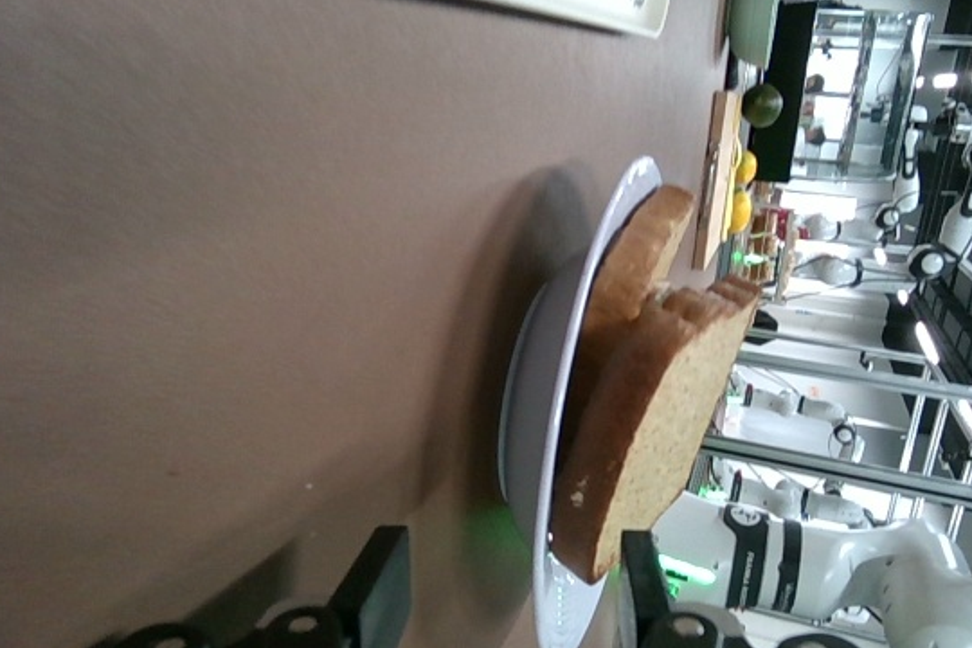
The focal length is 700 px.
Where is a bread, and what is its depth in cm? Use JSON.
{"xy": [657, 389], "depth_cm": 22.7}
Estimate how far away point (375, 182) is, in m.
0.16
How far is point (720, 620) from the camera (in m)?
0.13
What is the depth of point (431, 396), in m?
0.21
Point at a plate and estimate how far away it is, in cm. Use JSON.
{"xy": [542, 330], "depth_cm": 24.2}
